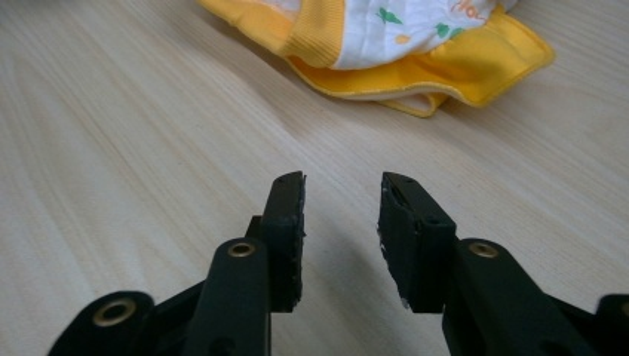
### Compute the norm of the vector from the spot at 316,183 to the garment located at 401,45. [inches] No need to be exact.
Around 3 in.

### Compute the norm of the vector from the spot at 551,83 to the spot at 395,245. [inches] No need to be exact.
Around 6 in.

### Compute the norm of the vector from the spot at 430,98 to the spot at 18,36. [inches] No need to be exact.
Around 9 in.

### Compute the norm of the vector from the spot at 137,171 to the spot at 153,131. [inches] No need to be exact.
Around 1 in.

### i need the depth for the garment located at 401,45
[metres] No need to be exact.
Maybe 0.14 m.

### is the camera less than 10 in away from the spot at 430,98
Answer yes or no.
yes

